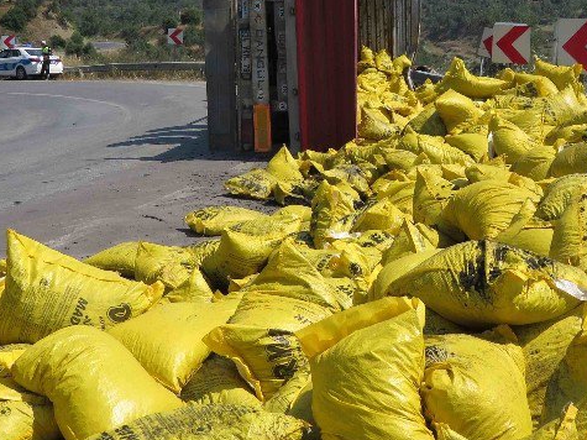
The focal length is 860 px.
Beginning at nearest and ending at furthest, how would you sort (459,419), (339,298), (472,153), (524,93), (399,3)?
(459,419)
(339,298)
(472,153)
(524,93)
(399,3)

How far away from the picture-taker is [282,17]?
948 cm

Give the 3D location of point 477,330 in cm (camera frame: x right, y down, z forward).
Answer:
(63, 37, 294)

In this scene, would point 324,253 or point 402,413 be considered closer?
point 402,413

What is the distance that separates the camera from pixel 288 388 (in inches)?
111

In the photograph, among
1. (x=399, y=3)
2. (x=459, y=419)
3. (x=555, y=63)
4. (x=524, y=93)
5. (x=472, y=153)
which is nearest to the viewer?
(x=459, y=419)

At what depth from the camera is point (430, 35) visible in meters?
40.4

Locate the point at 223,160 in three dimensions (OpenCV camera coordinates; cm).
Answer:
(-77, -67, 957)

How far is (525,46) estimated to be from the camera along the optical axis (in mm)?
10728

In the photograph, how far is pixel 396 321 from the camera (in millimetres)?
2409

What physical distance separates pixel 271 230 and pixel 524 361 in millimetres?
2690

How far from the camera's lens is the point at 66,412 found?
279 centimetres

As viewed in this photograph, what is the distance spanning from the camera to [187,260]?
178 inches

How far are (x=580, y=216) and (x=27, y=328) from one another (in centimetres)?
217

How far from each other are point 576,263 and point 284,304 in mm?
1069

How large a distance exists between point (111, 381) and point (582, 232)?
5.61 feet

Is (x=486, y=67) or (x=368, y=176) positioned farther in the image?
(x=486, y=67)

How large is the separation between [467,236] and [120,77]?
2252 cm

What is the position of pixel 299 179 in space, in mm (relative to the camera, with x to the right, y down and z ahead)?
(58, -352, 7465)

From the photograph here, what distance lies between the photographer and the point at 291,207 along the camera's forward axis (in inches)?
235

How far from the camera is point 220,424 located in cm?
232

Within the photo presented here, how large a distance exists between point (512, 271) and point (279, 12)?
23.8 ft

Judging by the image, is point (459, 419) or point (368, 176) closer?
point (459, 419)
